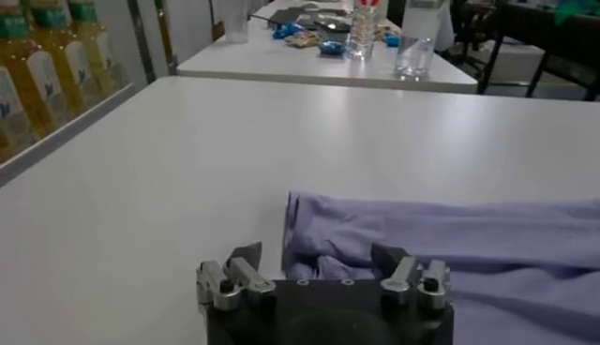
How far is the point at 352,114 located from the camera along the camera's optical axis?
0.446 meters

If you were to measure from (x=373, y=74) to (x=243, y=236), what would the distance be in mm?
478

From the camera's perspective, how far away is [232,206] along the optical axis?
276 mm

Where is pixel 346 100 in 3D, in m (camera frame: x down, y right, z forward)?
(-0.118, 0.069, 0.488)

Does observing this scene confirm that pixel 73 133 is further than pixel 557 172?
Yes

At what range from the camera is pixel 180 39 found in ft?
6.825

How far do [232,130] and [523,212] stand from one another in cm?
32.3

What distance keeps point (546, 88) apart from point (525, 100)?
10.277 feet

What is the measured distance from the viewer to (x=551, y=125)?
442mm

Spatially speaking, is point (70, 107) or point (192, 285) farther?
point (70, 107)

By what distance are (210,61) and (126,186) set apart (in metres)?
0.431

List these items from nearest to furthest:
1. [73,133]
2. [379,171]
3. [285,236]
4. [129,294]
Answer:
[129,294], [285,236], [379,171], [73,133]

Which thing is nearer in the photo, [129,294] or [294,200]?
[129,294]

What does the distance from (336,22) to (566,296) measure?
0.919m

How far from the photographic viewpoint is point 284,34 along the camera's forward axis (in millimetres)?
866

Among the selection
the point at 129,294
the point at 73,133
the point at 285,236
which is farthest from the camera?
the point at 73,133

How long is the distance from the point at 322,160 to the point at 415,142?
127mm

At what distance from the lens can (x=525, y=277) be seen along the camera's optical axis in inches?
8.59

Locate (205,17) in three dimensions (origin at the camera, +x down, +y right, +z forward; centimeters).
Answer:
(-129.8, -79.8, 251.1)

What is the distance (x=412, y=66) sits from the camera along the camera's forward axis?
59.7cm

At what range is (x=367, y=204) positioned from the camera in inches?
10.81

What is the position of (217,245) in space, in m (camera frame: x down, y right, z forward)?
(0.054, -0.066, 0.239)

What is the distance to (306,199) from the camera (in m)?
0.269
